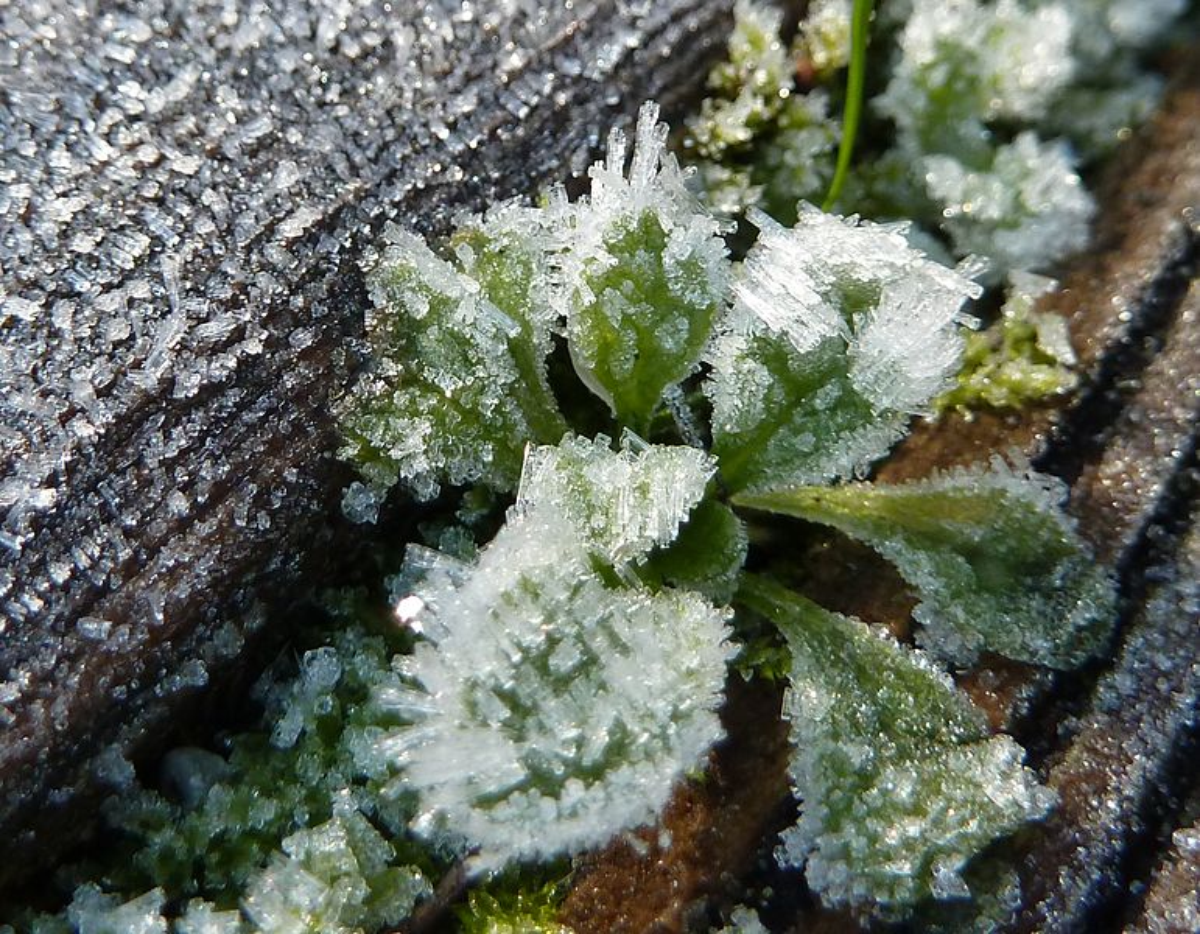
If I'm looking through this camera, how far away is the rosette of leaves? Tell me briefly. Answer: The camera is 86 mm from the rosette of leaves.
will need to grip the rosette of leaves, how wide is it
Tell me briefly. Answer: Something like 36 mm.
